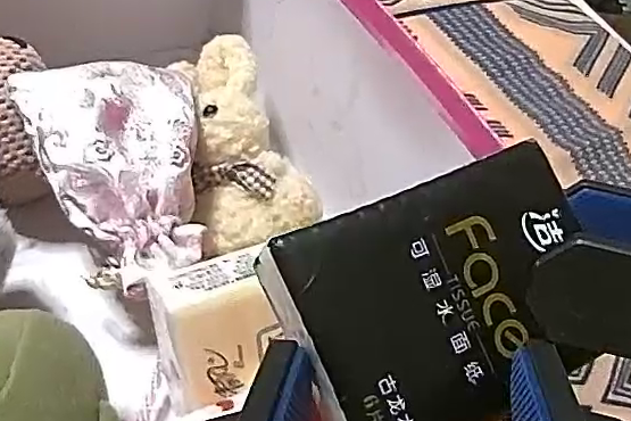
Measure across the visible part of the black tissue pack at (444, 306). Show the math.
Physical size ≈ 4.6 cm
Edges: (393, 196), (496, 420)
Apparent size = √((496 − 393)² + (420 − 196)²) = 247 px
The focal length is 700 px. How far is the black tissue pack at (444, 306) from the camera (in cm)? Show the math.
Depth = focal length × physical size ÷ apparent size = 700 × 4.6 ÷ 247 = 13.0 cm
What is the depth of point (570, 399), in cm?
10.0
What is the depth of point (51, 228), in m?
0.26
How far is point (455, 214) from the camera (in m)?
0.13
